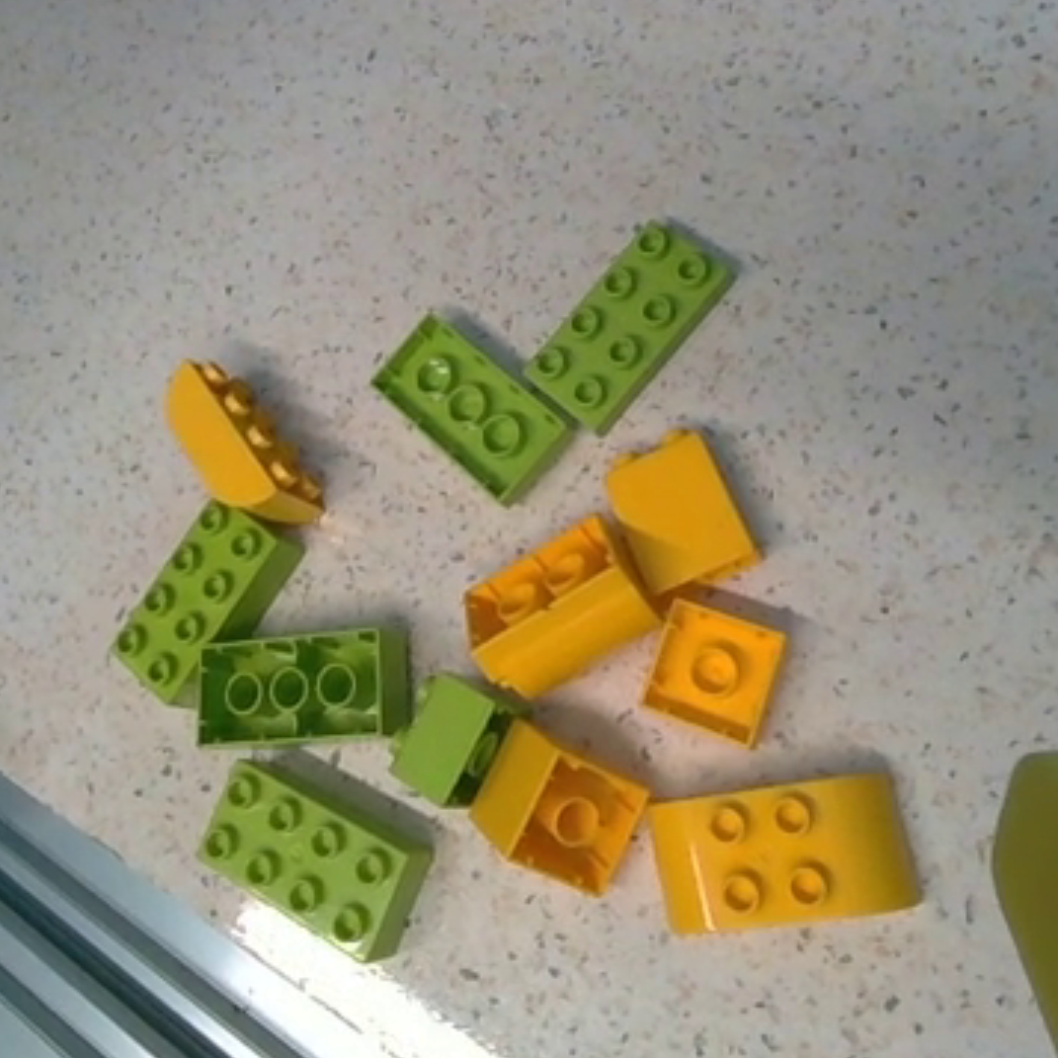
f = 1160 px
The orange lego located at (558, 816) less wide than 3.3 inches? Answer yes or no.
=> Yes
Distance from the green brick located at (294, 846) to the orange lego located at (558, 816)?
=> 3.2 inches
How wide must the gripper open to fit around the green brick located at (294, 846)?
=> 1.3 inches
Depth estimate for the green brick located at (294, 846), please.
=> 13.2 inches
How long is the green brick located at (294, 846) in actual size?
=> 2.6 inches
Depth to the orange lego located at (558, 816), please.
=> 12.0 inches
